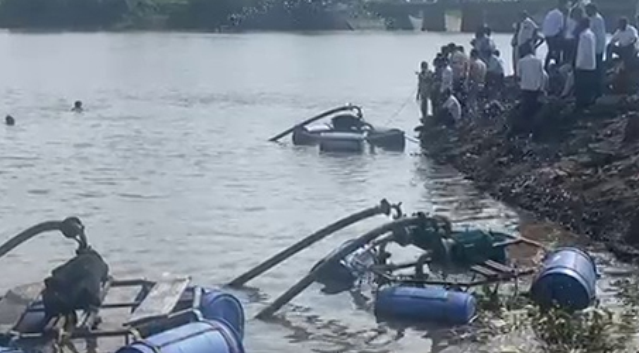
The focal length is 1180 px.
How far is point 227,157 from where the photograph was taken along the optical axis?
29357 mm

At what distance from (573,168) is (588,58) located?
3.28 metres

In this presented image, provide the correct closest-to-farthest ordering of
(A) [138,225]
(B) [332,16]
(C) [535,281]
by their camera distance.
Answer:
(C) [535,281] → (A) [138,225] → (B) [332,16]

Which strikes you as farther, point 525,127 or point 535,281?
point 525,127

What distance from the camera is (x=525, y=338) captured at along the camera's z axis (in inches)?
446

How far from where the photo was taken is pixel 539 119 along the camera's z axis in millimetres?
23968

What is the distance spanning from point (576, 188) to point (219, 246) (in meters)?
6.18

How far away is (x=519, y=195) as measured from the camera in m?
20.4

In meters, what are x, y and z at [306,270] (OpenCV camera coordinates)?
(-0.16, 1.18, 14.82)

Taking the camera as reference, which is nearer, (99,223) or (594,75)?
(99,223)

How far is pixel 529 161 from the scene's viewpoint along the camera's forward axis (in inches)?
885

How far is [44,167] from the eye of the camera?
26.8 meters

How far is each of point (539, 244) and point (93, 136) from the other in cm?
2133

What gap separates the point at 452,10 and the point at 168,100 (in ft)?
109

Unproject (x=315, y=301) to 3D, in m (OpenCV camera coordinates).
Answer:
(-0.05, 1.38, 13.03)

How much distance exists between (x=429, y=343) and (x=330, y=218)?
8.43 m

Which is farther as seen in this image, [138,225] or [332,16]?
[332,16]

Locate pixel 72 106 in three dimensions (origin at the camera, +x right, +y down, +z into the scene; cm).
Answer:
(-938, -265, 4472)

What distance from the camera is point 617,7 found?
51.9m

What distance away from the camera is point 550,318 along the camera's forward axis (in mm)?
11608

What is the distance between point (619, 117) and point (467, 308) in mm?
11883

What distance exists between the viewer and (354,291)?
1337cm

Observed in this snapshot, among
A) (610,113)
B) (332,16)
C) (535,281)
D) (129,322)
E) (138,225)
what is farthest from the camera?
(332,16)
